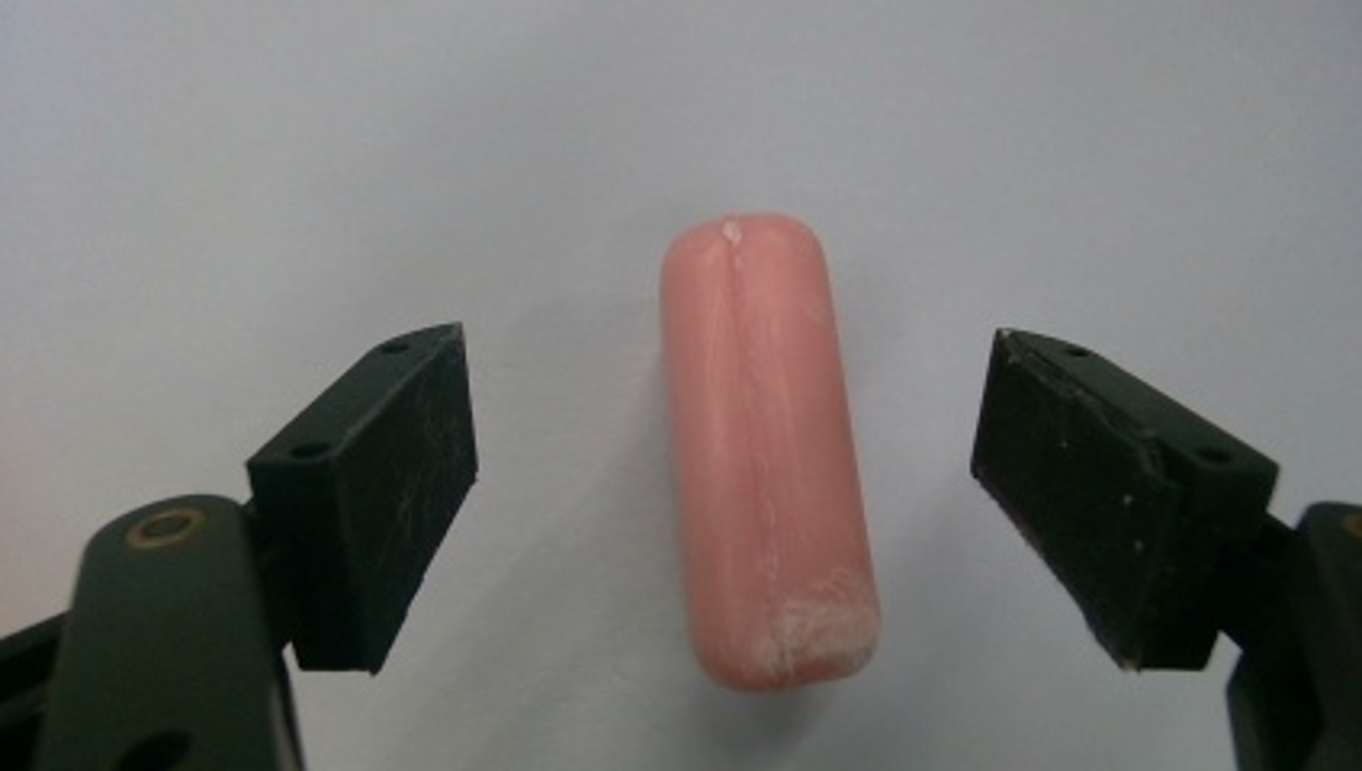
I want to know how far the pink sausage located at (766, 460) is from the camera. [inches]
I'd say 4.2 inches.
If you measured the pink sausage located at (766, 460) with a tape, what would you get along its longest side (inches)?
2.9 inches or so.
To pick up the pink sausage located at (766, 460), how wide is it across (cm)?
Approximately 2.9 centimeters.
